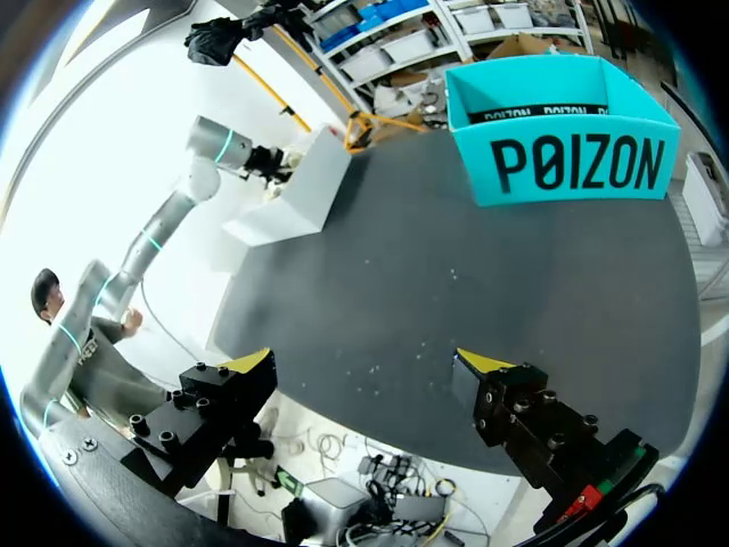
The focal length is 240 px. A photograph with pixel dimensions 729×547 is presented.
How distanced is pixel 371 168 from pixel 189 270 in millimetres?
1361

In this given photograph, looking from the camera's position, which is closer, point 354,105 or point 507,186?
point 507,186

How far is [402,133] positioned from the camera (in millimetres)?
1874

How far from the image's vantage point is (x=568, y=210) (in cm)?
26.6

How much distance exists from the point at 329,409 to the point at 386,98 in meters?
2.65

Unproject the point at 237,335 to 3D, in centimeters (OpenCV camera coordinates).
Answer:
(-36.9, 18.8, 60.3)

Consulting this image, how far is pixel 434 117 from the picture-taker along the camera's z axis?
1.47 meters

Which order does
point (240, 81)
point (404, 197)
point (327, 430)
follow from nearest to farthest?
point (404, 197)
point (327, 430)
point (240, 81)

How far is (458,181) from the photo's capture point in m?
0.42

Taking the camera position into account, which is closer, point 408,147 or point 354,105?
point 408,147

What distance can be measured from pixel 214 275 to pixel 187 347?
0.53 meters

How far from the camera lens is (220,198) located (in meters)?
1.42

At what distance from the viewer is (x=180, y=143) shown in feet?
3.68

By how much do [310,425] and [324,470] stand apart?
0.29 metres

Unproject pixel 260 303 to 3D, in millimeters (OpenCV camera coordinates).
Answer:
(-284, 90, 600)

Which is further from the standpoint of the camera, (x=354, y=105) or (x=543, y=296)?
(x=354, y=105)

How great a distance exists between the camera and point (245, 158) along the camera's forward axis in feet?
1.71

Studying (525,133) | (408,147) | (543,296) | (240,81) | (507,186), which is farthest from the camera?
(240,81)

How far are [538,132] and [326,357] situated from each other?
47.1cm

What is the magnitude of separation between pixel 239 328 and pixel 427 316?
540 mm

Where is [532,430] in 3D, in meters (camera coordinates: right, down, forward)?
(0.047, 0.045, 0.044)

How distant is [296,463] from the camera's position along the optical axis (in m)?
1.07

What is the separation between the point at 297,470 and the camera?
3.422 ft
